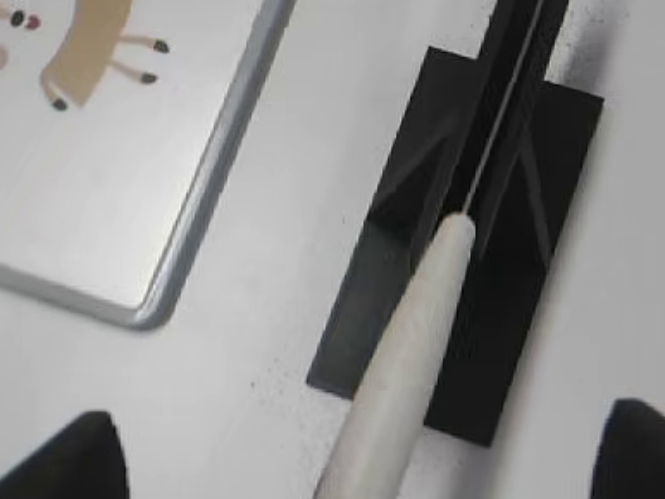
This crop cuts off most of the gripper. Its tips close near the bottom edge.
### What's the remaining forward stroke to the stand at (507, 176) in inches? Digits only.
4.6

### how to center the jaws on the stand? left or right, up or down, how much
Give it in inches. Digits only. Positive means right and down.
[1.6, -0.4]

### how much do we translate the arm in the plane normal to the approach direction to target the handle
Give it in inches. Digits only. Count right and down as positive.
[0.1, 1.7]

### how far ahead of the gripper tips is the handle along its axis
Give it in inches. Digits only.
2.2

